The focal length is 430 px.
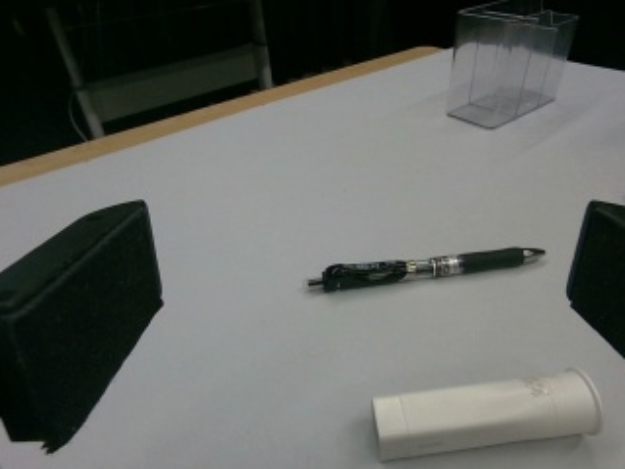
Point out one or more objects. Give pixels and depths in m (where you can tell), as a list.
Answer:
- black pen (424, 266): 0.253 m
- clear plastic organiser (510, 65)
- short white tube (485, 411): 0.164 m

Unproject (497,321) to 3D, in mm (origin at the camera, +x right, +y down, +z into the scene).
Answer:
(101, 47, 226)

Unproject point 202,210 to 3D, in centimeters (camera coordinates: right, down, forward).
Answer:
(-8.6, -1.9, 33.8)

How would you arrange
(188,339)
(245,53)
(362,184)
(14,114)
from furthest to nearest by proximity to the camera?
(245,53) > (14,114) > (362,184) > (188,339)

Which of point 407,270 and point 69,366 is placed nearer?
point 69,366

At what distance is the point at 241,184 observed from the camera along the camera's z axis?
366 millimetres

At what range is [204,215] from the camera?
331 mm

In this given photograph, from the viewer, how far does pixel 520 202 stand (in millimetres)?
312

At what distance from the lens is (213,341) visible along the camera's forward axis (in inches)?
9.14

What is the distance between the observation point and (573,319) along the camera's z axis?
0.728 feet

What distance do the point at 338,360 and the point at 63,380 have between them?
0.166 m

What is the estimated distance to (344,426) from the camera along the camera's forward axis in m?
0.187

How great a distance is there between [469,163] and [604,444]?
249 mm

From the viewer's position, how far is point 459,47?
1.324 feet

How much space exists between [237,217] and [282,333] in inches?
4.80

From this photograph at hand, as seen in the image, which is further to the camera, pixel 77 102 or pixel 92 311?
pixel 77 102

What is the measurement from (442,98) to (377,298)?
1.106 feet

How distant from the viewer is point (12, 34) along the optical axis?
148.3 cm
